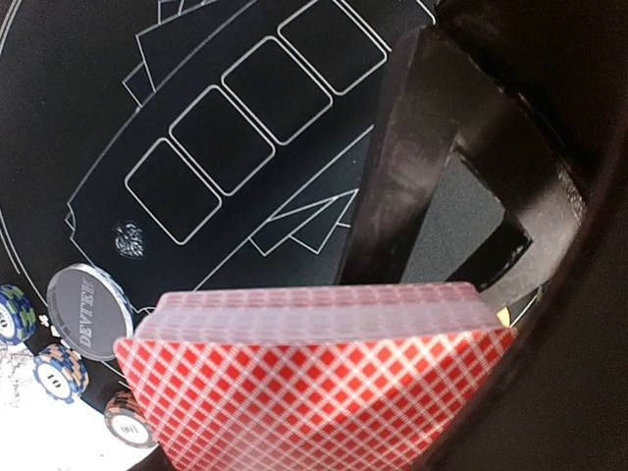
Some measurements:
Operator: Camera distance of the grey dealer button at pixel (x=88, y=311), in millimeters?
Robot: Depth: 155 mm.
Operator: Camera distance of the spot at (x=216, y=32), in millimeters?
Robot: Depth: 132 mm.
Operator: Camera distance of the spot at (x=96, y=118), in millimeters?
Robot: Depth: 137 mm.
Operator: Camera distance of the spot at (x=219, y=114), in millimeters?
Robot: Depth: 143 mm.
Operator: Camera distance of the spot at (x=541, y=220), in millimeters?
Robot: Depth: 65 mm.
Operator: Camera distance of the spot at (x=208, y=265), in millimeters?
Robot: Depth: 161 mm.
